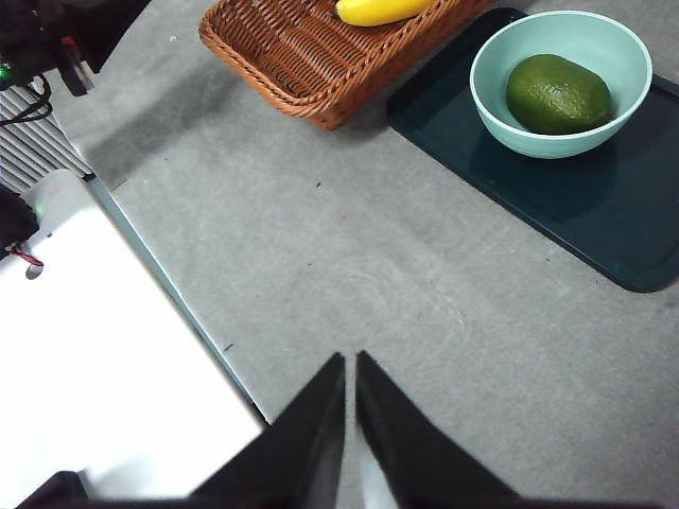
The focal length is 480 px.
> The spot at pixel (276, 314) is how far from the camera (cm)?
37.8
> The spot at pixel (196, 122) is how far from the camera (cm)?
49.6
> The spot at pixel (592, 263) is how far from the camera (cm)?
33.3
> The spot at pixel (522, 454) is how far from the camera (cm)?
29.6
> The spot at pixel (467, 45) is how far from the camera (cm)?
44.8
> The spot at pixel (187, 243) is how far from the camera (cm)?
43.1
